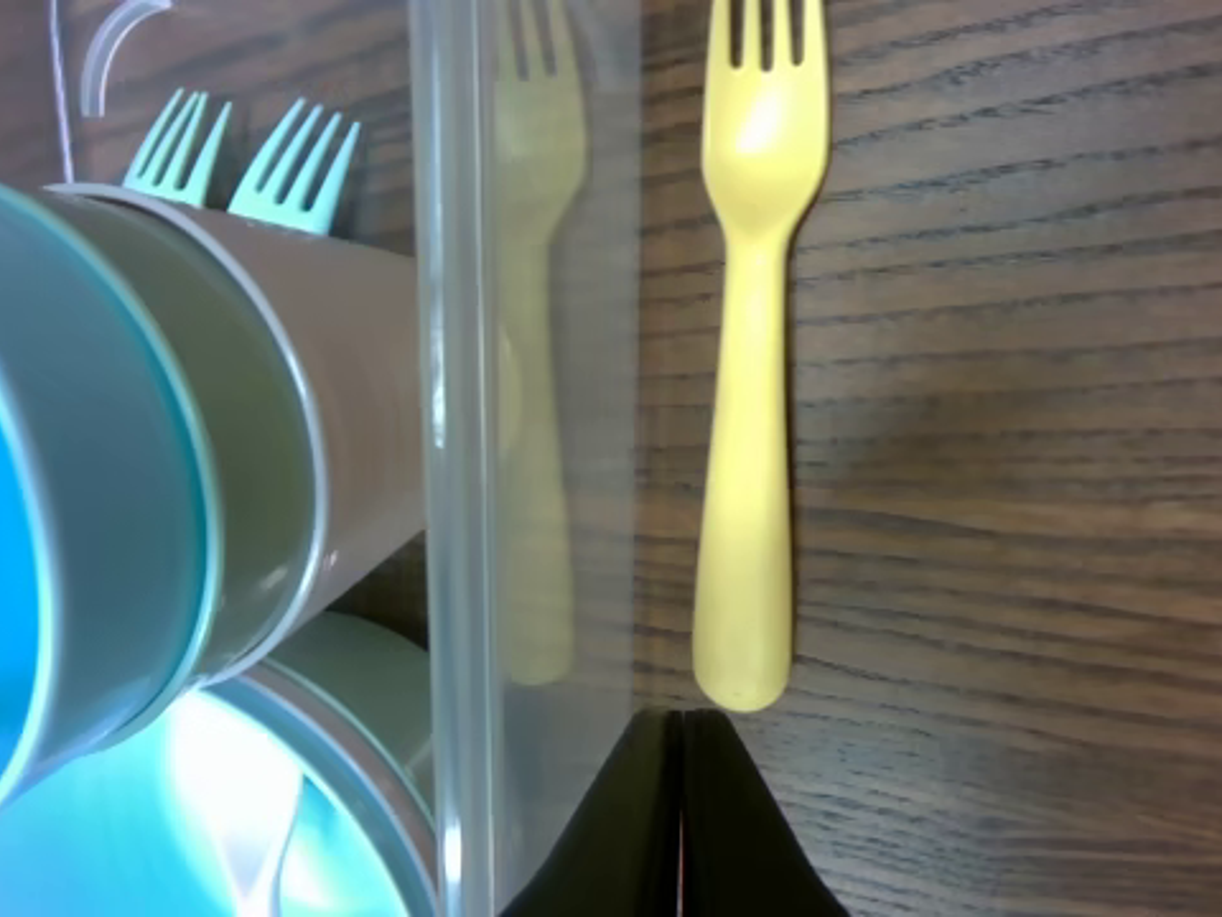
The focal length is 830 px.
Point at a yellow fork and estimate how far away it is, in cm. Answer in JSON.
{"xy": [762, 100], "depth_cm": 16.7}
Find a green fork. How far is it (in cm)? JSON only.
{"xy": [169, 174], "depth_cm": 20.1}
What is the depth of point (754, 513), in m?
0.183
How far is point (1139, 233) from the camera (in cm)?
15.5
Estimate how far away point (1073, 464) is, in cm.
16.5
